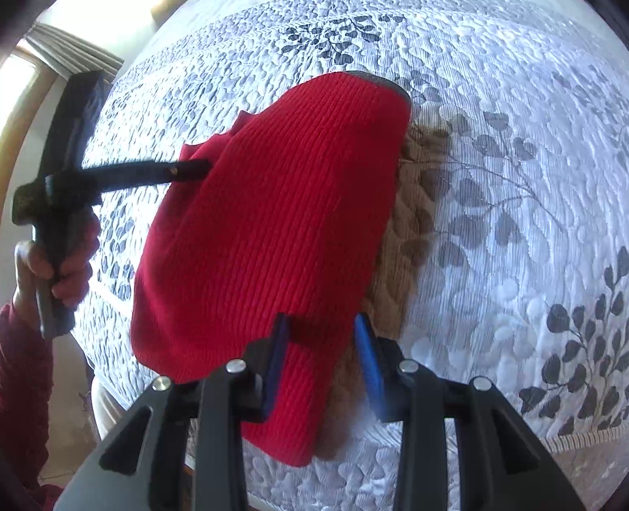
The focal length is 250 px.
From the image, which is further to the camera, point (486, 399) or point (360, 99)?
point (360, 99)

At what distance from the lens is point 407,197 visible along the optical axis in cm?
16.5

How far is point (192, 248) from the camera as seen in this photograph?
0.464ft

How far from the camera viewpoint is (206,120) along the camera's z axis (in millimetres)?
280

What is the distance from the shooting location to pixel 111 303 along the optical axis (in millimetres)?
268

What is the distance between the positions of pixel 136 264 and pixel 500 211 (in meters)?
0.380

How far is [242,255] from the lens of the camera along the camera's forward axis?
0.445ft

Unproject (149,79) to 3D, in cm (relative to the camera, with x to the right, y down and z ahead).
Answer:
(-41.1, -43.5, 39.7)

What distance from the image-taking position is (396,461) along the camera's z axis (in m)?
0.131

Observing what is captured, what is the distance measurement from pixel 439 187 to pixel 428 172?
1.5cm

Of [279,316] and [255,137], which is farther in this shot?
[255,137]

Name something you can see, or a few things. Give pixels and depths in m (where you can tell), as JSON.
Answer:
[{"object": "bedspread", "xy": [522, 195], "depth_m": 0.128}, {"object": "red sleeve", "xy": [19, 376]}]

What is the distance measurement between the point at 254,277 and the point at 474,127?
0.654 ft

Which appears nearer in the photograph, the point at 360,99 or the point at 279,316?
the point at 279,316

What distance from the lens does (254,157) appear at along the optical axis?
0.140 metres

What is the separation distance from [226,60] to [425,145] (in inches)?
14.21

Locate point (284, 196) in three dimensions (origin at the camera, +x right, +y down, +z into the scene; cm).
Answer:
(-1.7, -3.3, 13.4)

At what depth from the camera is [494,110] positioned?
0.146 m
